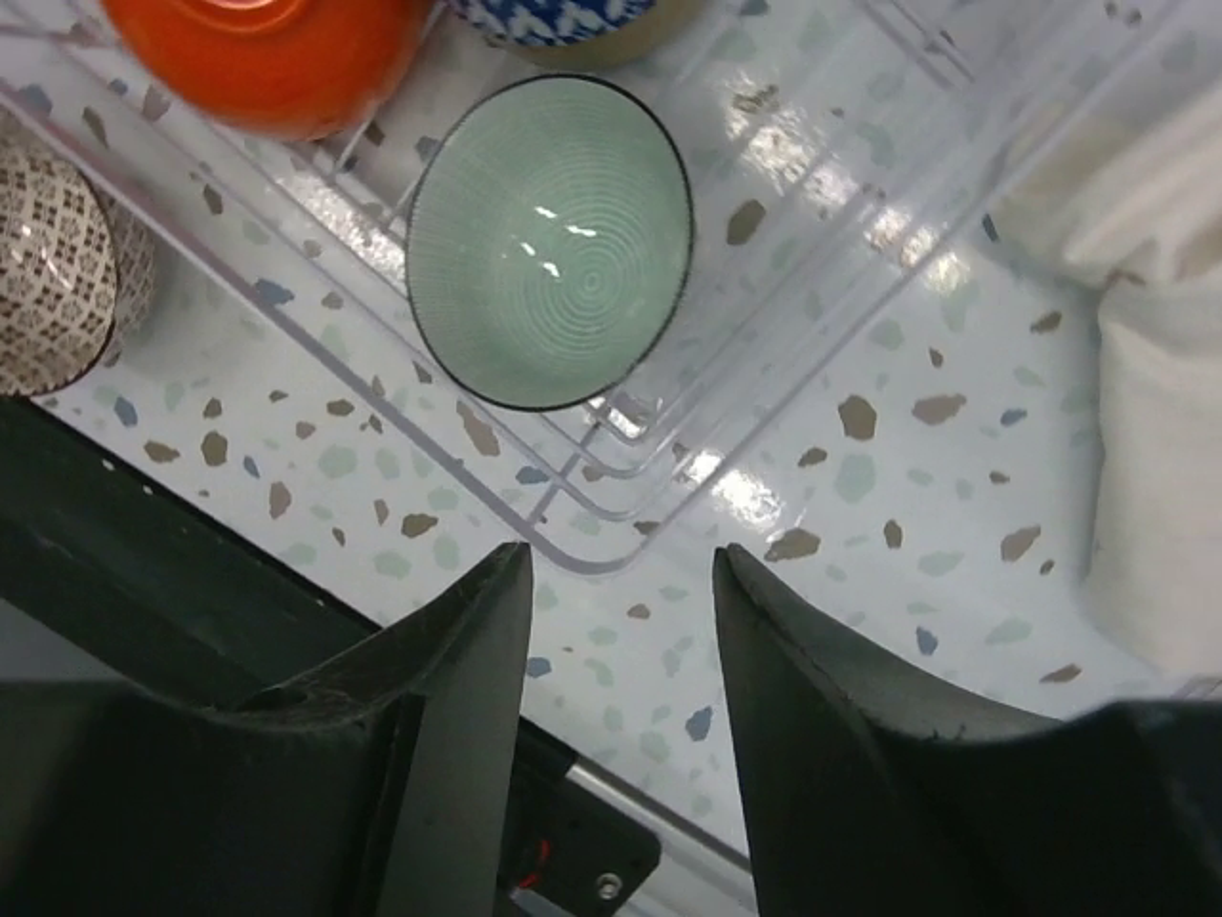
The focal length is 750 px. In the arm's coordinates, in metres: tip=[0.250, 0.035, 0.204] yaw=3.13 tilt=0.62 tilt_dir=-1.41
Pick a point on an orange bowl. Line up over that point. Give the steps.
Orange bowl: at (281, 67)
Spot straight below the gripper: (678, 394)
Offset right in the picture: about -0.126 m
Offset up in the picture: about 0.120 m
Picture right, in the arm's axes = (cos(yaw), sin(yaw)) = (cos(3.13), sin(3.13)) = (-1.000, 0.012)
Picture up, in the arm's axes = (-sin(yaw), cos(yaw)) = (-0.012, -1.000)
Move = offset right * picture right + offset up * picture up = -0.126 * (-1.000, 0.012) + 0.120 * (-0.012, -1.000) = (0.125, -0.122) m
New position = tip + move = (0.250, 0.035) + (0.125, -0.122) = (0.375, -0.087) m
Distance to move = sqrt(0.125^2 + (-0.122)^2) = 0.175 m
Lined up before the move (within 0.02 m)? 0.175 >= 0.02, so no
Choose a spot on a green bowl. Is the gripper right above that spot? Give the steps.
Green bowl: at (548, 218)
Spot straight below the gripper: (678, 394)
Offset right in the picture: about -0.049 m
Offset up in the picture: about 0.074 m
Picture right, in the arm's axes = (cos(yaw), sin(yaw)) = (cos(3.13), sin(3.13)) = (-1.000, 0.012)
Picture up, in the arm's axes = (-sin(yaw), cos(yaw)) = (-0.012, -1.000)
Move = offset right * picture right + offset up * picture up = -0.049 * (-1.000, 0.012) + 0.074 * (-0.012, -1.000) = (0.048, -0.075) m
New position = tip + move = (0.250, 0.035) + (0.048, -0.075) = (0.298, -0.040) m
Distance to move = sqrt(0.048^2 + (-0.075)^2) = 0.089 m
Lined up (within 0.02 m)? 0.089 >= 0.02, so no
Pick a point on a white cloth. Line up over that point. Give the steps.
White cloth: at (1121, 209)
Spot straight below the gripper: (678, 394)
Offset right in the picture: about 0.149 m
Offset up in the picture: about 0.076 m
Picture right, in the arm's axes = (cos(yaw), sin(yaw)) = (cos(3.13), sin(3.13)) = (-1.000, 0.012)
Picture up, in the arm's axes = (-sin(yaw), cos(yaw)) = (-0.012, -1.000)
Move = offset right * picture right + offset up * picture up = 0.149 * (-1.000, 0.012) + 0.076 * (-0.012, -1.000) = (-0.150, -0.074) m
New position = tip + move = (0.250, 0.035) + (-0.150, -0.074) = (0.100, -0.039) m
Distance to move = sqrt((-0.150)^2 + (-0.074)^2) = 0.167 m
Lined up before the move (within 0.02 m)? 0.167 >= 0.02, so no
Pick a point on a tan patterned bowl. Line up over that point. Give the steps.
Tan patterned bowl: at (79, 276)
Spot straight below the gripper: (678, 394)
Offset right in the picture: about -0.282 m
Offset up in the picture: about 0.053 m
Picture right, in the arm's axes = (cos(yaw), sin(yaw)) = (cos(3.13), sin(3.13)) = (-1.000, 0.012)
Picture up, in the arm's axes = (-sin(yaw), cos(yaw)) = (-0.012, -1.000)
Move = offset right * picture right + offset up * picture up = -0.282 * (-1.000, 0.012) + 0.053 * (-0.012, -1.000) = (0.281, -0.056) m
New position = tip + move = (0.250, 0.035) + (0.281, -0.056) = (0.531, -0.021) m
Distance to move = sqrt(0.281^2 + (-0.056)^2) = 0.287 m
Lined up before the move (within 0.02 m)? 0.287 >= 0.02, so no
